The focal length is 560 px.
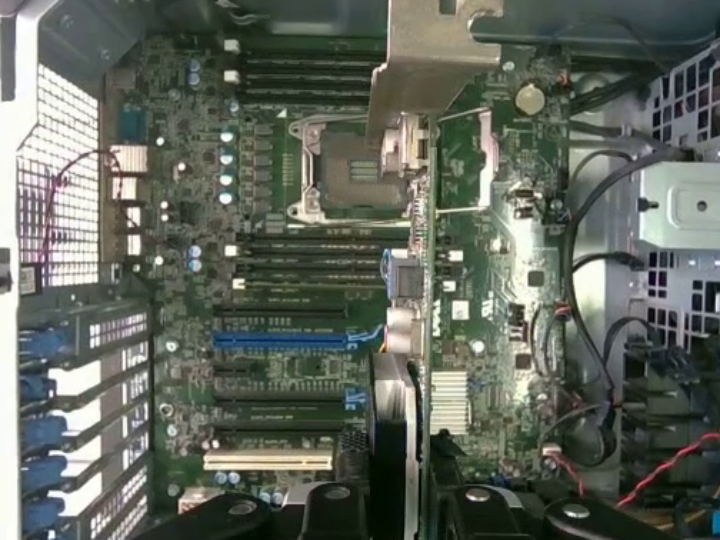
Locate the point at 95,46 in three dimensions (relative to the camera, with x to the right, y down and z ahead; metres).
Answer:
(-0.143, -0.120, 0.305)

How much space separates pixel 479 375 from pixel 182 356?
0.20m

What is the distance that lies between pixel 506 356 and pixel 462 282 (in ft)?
0.20

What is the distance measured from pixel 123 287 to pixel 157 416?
0.09 m

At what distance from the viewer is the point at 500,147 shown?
386 mm

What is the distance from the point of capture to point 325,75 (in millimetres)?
382

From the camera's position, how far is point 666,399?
1.043ft

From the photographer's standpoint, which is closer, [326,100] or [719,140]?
[719,140]

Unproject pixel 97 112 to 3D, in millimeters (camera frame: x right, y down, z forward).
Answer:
(-159, -96, 344)

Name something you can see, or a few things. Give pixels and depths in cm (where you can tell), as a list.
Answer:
- CPU socket (345, 165): 38.3 cm
- gpu (393, 416): 13.5 cm
- silver bracket (430, 43)
- motherboard (487, 359): 38.8 cm

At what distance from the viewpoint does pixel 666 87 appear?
0.38 m

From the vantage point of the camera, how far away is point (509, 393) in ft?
1.28

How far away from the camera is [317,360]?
1.267ft

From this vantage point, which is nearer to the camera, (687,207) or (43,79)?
(43,79)

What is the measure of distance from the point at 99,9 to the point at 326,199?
16.8 centimetres

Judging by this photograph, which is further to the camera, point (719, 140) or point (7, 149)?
point (719, 140)

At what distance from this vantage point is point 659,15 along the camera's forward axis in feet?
1.11

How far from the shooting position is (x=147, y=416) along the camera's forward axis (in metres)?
0.38
